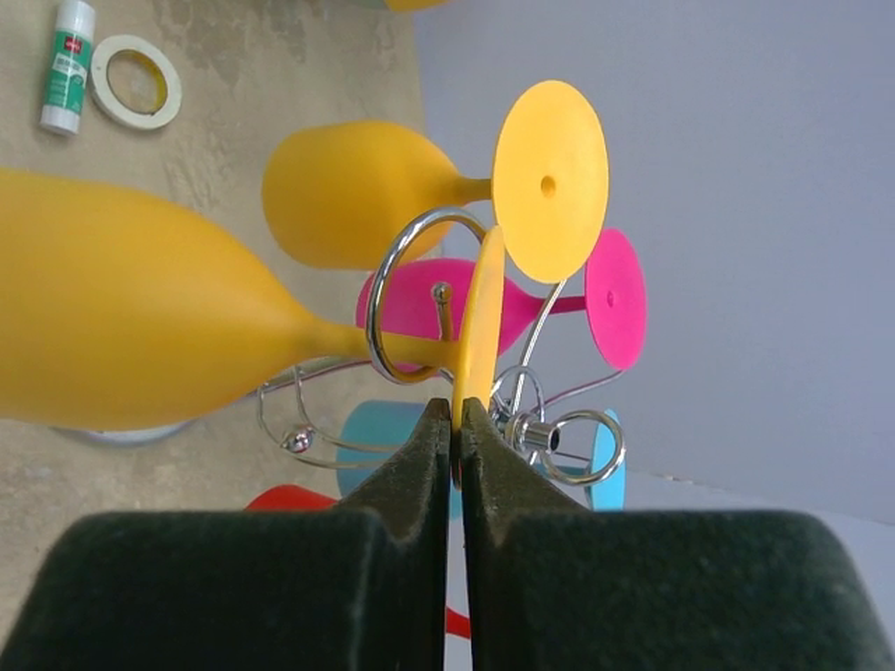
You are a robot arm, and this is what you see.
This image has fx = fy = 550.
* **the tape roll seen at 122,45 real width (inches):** 2.4
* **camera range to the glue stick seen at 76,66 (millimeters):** 343
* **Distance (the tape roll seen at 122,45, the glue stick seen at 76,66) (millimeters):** 43
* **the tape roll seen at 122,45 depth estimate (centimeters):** 37.2
